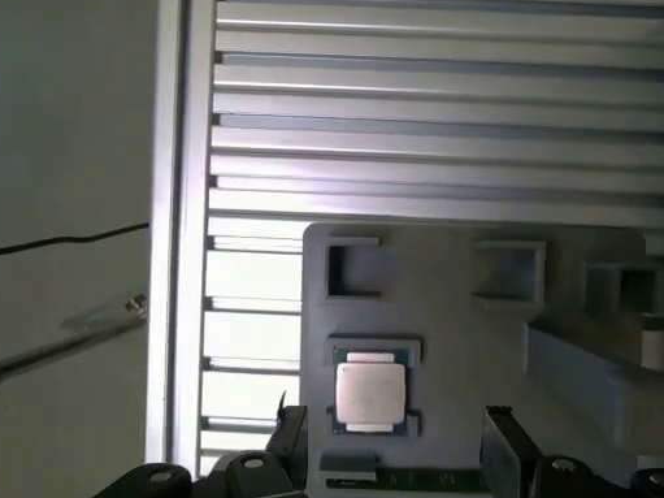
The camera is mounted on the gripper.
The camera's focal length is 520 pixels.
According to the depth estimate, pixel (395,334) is 32.3 cm from the camera.
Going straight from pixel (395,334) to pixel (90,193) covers 107.0 cm.
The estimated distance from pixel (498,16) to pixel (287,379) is 26.9 cm.
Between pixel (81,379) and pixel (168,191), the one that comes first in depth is pixel (168,191).
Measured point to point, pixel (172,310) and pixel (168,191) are 7.7 cm apart.
